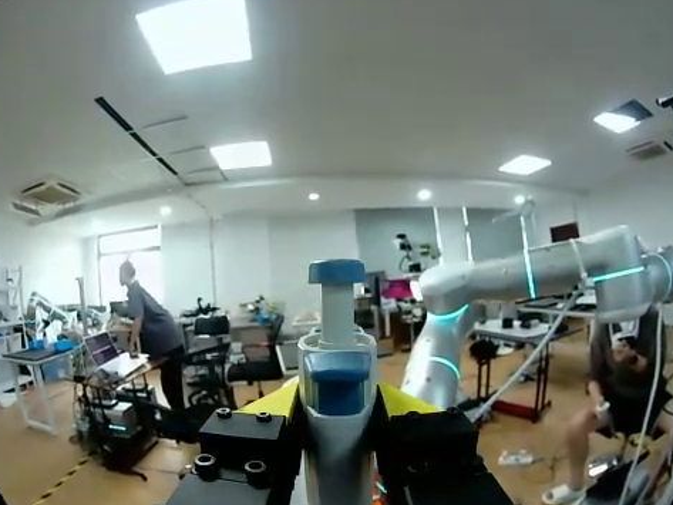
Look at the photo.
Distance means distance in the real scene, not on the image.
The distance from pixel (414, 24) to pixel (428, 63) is 0.4 m.
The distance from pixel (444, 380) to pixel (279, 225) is 5.1 m.
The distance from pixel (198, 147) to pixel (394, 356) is 3.9 m.
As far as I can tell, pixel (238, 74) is 1.7 m from the camera.
